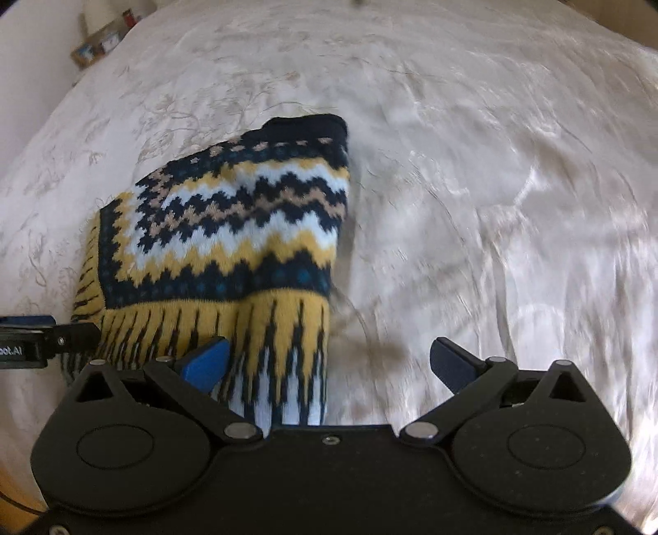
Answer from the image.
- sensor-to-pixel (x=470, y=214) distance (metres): 0.180
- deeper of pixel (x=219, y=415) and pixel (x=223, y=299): pixel (x=223, y=299)
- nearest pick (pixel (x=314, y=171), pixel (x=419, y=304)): pixel (x=419, y=304)
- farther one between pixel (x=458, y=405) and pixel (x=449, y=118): pixel (x=449, y=118)
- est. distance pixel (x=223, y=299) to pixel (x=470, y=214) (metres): 0.157
